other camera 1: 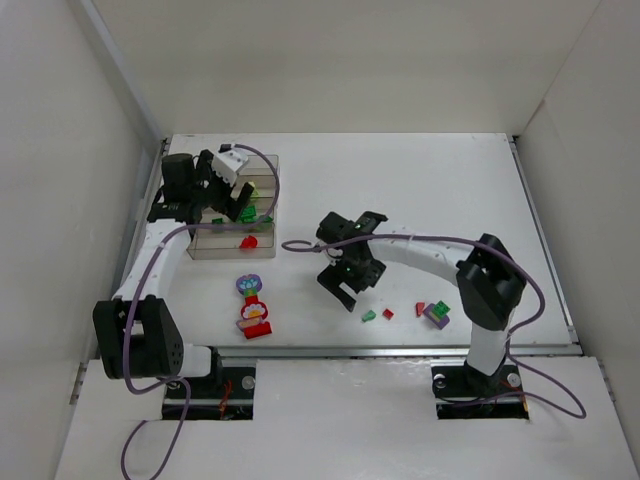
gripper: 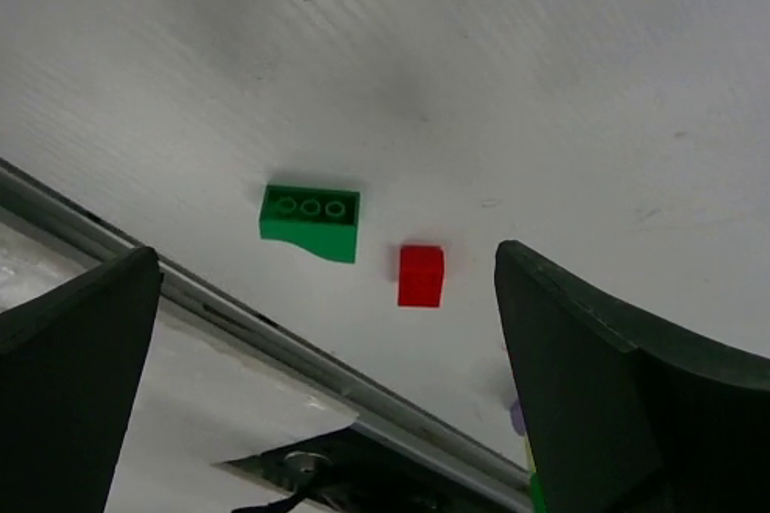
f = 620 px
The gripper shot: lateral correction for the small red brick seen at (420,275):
right
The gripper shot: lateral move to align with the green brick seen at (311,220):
0.6 cm left
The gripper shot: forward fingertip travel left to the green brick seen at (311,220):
3.6 cm
